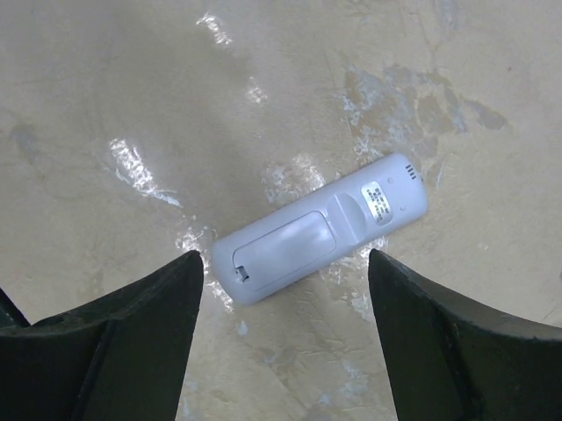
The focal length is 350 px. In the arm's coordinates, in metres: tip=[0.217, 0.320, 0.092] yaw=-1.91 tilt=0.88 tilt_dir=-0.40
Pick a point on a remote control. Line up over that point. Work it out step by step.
Remote control: pixel (320, 237)
Spot straight below the gripper: (279, 245)
Gap right in the picture ~ 0.026 m
Gap up in the picture ~ 0.006 m
Picture right, in the arm's axes = (cos(yaw), sin(yaw)) = (cos(-1.91), sin(-1.91)) = (-0.333, -0.943)
Picture up, in the arm's axes = (-sin(yaw), cos(yaw)) = (0.943, -0.333)
Move = gap right * picture right + gap up * picture up = 0.026 * (-0.333, -0.943) + 0.006 * (0.943, -0.333) = (-0.003, -0.027) m
Target = tip + move = (0.217, 0.320) + (-0.003, -0.027) = (0.214, 0.293) m
Distance to move = sqrt((-0.003)**2 + (-0.027)**2) = 0.027 m
Already lined up (within 0.02 m)? 0.027 >= 0.02, so no
